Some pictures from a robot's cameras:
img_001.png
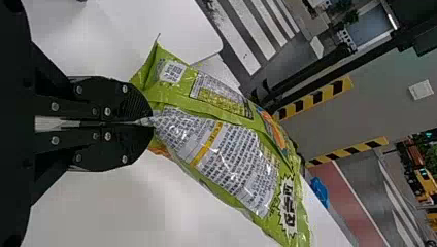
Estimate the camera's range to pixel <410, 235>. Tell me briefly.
Close to 5.20m.
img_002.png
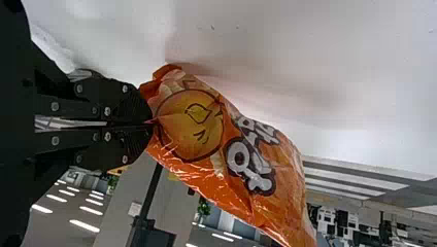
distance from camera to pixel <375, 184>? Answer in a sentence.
Pixel <375, 184> sits about 3.72m away.
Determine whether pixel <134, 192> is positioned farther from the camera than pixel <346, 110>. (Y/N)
Y
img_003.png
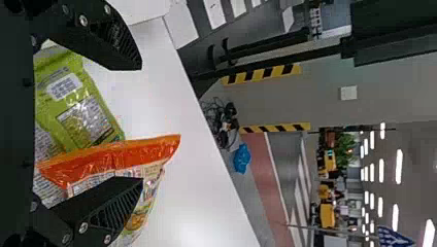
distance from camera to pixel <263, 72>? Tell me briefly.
2.18m or so.
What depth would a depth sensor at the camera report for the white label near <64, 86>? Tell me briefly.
0.28m or so.
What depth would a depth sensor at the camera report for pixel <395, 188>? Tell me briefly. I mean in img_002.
3.60m.
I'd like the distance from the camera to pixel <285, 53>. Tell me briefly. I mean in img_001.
3.80m, roughly.
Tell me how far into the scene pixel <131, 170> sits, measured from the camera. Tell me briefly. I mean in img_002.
Estimated at 2.48m.
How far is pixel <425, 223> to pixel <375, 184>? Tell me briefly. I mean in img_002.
roughly 3.82m
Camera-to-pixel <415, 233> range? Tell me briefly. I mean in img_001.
Depth: 5.65m.
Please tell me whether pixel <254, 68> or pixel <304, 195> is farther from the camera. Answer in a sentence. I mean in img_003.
Pixel <304, 195> is farther.
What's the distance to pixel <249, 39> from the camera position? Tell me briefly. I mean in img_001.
2.79m or so.
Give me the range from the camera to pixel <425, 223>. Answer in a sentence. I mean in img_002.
Its depth is about 5.83m.
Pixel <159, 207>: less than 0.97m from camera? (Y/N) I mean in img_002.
N
